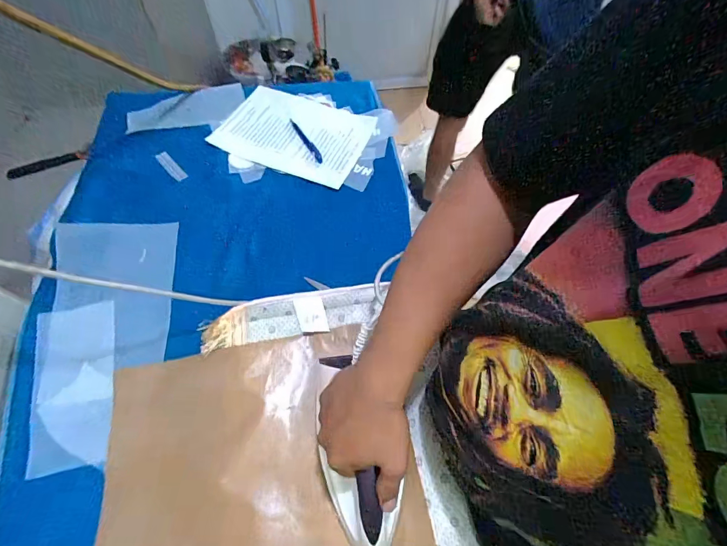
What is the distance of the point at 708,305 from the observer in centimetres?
15.8

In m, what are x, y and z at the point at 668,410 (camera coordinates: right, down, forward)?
(0.149, 0.067, 0.182)

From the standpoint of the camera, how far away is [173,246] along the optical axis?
26.90 inches

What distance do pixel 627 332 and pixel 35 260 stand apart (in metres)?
1.288

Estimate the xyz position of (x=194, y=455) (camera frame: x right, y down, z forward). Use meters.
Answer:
(-0.235, 0.254, 0.519)

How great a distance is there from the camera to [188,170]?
0.737 metres

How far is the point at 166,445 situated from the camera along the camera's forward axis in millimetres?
516

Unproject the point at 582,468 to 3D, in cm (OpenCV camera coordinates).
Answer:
(13.7, 12.3, 23.4)

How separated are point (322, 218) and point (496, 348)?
0.518m

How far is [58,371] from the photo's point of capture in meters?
0.540

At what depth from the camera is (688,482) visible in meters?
0.174

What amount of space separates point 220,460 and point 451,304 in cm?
40.4

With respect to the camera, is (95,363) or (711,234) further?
(95,363)

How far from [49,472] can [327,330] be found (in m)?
0.393

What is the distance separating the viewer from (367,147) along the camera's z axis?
765 millimetres

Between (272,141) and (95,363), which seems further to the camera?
(272,141)

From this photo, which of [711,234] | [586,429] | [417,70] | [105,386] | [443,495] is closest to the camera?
[711,234]

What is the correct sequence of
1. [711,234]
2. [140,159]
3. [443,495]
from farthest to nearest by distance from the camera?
1. [140,159]
2. [443,495]
3. [711,234]

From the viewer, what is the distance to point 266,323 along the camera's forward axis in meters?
0.559

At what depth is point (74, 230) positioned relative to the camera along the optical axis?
0.635 meters

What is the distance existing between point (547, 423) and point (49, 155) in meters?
1.405

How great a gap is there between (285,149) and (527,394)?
66.1 cm

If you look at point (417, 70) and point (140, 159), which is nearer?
point (140, 159)
